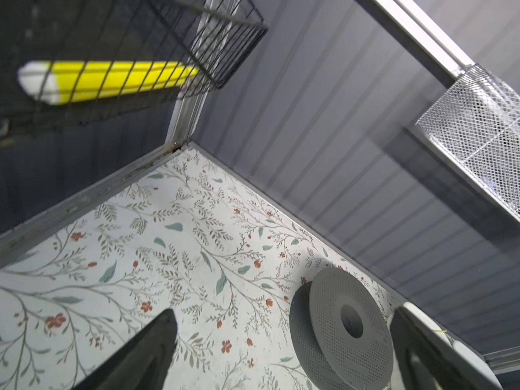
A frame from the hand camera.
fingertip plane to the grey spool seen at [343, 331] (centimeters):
18.5
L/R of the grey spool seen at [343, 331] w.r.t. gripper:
right
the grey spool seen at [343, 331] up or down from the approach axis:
down
